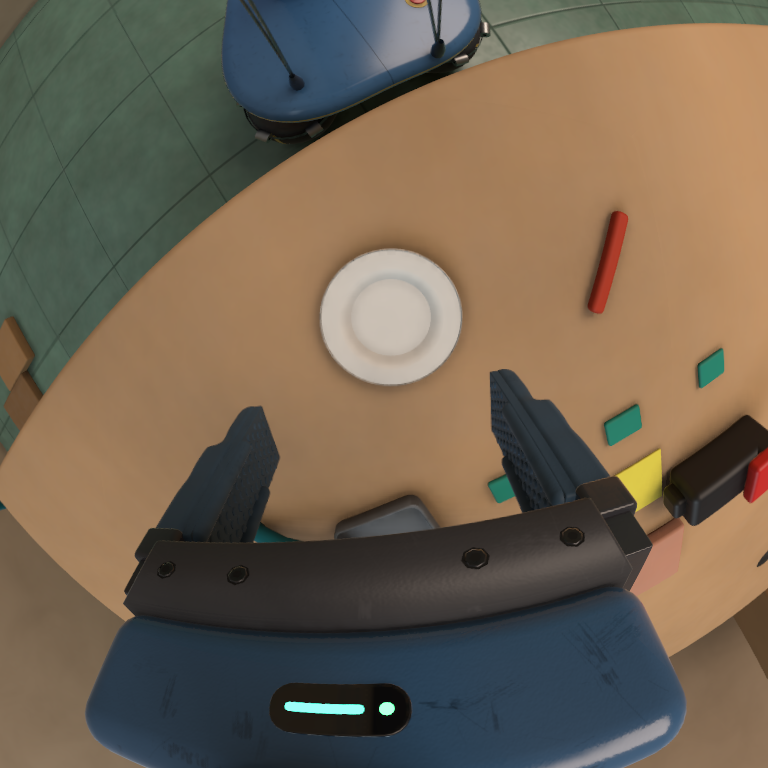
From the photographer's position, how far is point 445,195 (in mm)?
216

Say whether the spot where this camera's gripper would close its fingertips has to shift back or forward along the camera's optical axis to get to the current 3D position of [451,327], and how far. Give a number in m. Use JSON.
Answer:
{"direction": "forward", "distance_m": 0.090}

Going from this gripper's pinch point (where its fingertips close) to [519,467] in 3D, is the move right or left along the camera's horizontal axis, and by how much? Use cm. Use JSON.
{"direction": "right", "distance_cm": 4.8}

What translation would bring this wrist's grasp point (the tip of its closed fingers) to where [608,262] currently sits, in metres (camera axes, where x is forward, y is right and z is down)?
(0.067, 0.164, -0.101)

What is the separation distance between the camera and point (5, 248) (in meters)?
0.846

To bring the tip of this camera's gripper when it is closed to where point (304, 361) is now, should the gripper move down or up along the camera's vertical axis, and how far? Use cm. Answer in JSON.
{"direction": "up", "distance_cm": 3.1}

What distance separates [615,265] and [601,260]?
11 mm

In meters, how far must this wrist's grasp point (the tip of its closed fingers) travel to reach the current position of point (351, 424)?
0.139

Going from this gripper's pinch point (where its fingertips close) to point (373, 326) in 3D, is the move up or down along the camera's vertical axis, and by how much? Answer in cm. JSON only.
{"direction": "up", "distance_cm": 5.4}

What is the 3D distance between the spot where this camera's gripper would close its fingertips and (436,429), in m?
0.146

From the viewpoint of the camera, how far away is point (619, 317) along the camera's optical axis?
24.8 centimetres

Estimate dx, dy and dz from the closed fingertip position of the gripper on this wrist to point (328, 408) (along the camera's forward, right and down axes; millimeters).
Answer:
(129, -41, 5)

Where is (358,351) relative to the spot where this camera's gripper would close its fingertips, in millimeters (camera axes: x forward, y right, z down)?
(100, -15, -37)

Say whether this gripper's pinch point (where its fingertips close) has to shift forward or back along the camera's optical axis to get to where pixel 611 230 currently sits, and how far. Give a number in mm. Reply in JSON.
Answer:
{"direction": "forward", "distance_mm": 60}

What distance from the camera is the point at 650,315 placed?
246mm

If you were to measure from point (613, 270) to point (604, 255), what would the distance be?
0.013 m

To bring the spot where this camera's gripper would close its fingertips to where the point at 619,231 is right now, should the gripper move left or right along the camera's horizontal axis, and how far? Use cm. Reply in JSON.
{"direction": "right", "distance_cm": 17.1}

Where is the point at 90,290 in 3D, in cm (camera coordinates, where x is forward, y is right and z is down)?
(95.3, -101.1, -32.2)

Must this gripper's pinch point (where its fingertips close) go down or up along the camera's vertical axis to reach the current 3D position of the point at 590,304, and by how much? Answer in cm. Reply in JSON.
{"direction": "up", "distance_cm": 7.3}

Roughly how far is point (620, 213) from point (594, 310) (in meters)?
0.076
